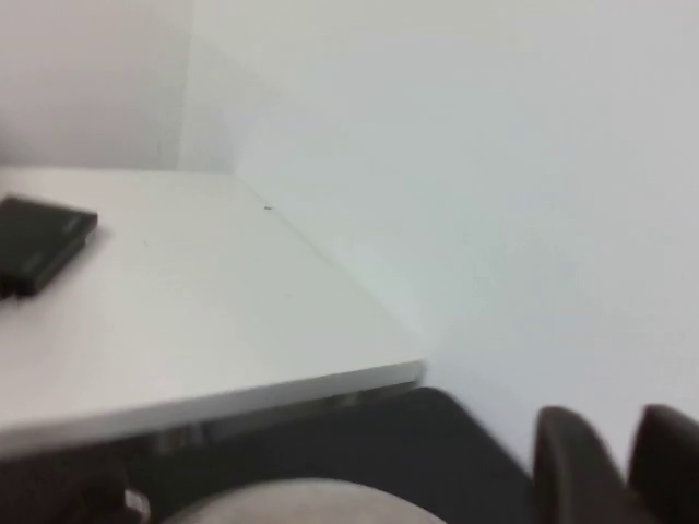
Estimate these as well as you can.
<question>For my depth test, please say which of the spot at pixel x=605, y=198 and the spot at pixel x=493, y=235 is the farther object. Reply in plain English.</question>
<answer>Of the pair the spot at pixel x=605, y=198 and the spot at pixel x=493, y=235, the one farther out is the spot at pixel x=493, y=235.</answer>
<question>Taking depth into account, what's the distance between the spot at pixel x=167, y=142 and the spot at pixel x=161, y=265? In centimeters, please. Reply in plain English.</question>
<answer>The vector from the spot at pixel x=167, y=142 to the spot at pixel x=161, y=265 has a length of 55.7 centimeters.</answer>
<question>From the camera's point of view, is the spot at pixel x=193, y=459 or the spot at pixel x=167, y=142 farther away? Reply in plain English.</question>
<answer>Out of the spot at pixel x=167, y=142 and the spot at pixel x=193, y=459, the one further from the camera is the spot at pixel x=167, y=142.</answer>
<question>How much farther from the camera is the spot at pixel x=161, y=265 than the spot at pixel x=695, y=195? In centimeters, please. Reply in plain English.</question>
<answer>The depth of the spot at pixel x=161, y=265 exceeds that of the spot at pixel x=695, y=195 by 34.3 centimeters.</answer>
<question>i need the depth for the spot at pixel x=319, y=365
In centimeters, please. Reply in plain English.</question>
<answer>The picture puts the spot at pixel x=319, y=365 at a depth of 76.7 centimeters.</answer>
<question>From the spot at pixel x=695, y=195, how far is the spot at pixel x=319, y=365? In centimeters, please. Reply in plain English.</question>
<answer>Taking depth into account, the spot at pixel x=695, y=195 and the spot at pixel x=319, y=365 are 42.3 centimeters apart.</answer>
